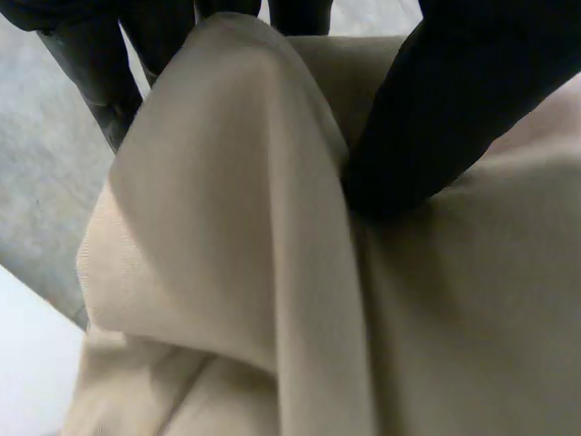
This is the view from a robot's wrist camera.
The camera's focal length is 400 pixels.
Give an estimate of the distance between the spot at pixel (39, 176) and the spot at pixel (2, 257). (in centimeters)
9.7 cm
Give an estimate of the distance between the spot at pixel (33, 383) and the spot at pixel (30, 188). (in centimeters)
20.2 cm
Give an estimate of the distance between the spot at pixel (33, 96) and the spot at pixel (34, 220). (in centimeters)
13.3 cm
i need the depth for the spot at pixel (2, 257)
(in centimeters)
42.7 cm
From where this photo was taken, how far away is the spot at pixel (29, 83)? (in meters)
0.418 m
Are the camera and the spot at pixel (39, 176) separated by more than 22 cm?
yes
